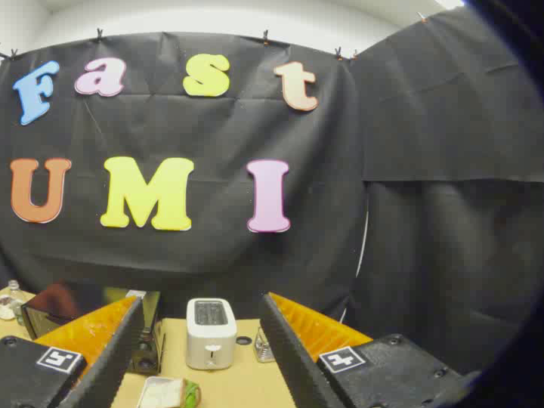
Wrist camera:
How far does the oven seen at (63, 309) sit from the white toaster seen at (211, 332)?
1) 0.356 metres
2) 0.535 metres
-> 1) 0.356 metres
Find out if the white toaster seen at (211, 332) is farther than 0.9 metres from the camera
1) Yes
2) No
-> 2) No
Is the oven seen at (63, 309) more remote from the camera than the surface at (147, 224)?
1) No
2) Yes
-> 1) No
Find the distance between the surface at (217, 100) and the camera.
1) 0.880 metres
2) 0.610 metres
-> 1) 0.880 metres
